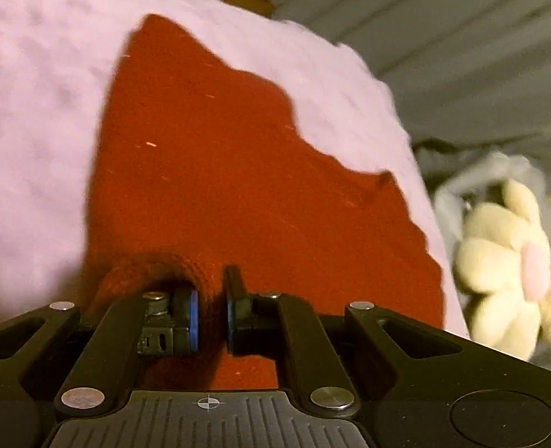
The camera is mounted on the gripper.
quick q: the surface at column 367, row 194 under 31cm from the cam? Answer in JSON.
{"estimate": false}
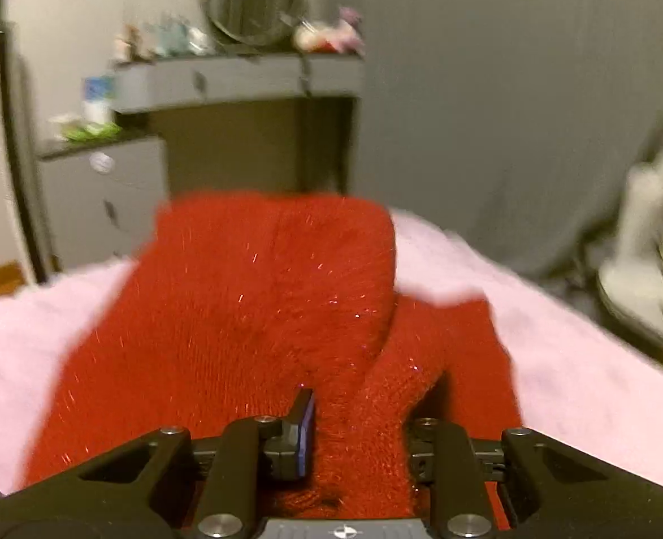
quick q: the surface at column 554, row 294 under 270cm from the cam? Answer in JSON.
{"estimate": true}
